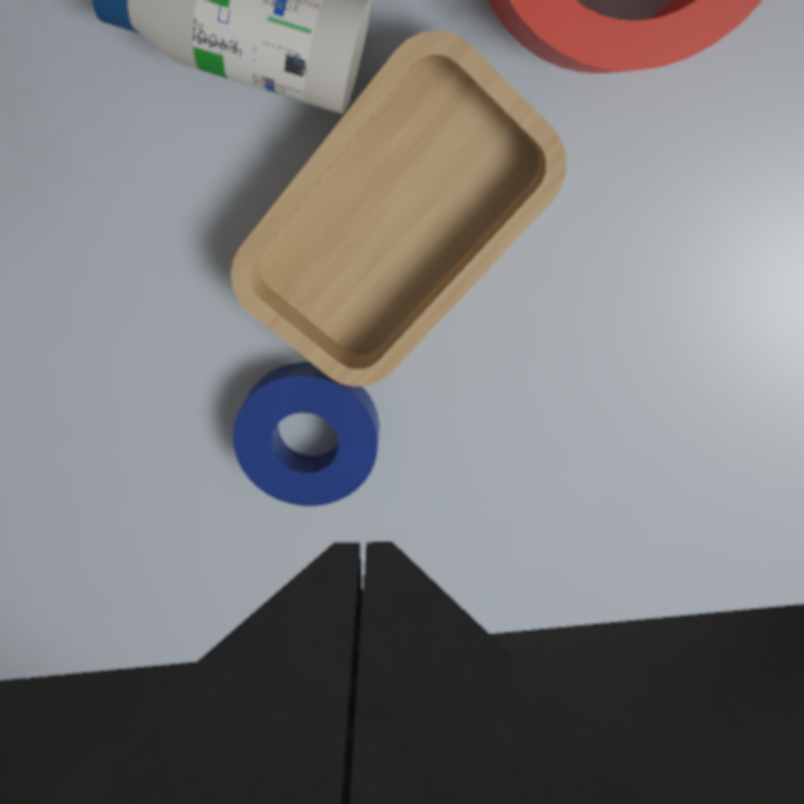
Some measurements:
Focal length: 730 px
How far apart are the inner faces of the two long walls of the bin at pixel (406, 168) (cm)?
6.8
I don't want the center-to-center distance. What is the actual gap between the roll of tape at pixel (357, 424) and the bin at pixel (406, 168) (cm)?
0.5
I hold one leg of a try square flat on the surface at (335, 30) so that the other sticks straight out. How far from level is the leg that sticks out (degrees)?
73
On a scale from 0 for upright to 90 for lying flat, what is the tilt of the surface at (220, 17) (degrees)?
87
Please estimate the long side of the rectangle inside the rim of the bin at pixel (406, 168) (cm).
12.3
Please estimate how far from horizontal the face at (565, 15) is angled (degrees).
0
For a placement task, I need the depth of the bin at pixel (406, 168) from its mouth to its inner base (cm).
2.1
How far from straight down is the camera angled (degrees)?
23
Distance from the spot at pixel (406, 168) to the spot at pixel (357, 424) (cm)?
11.7
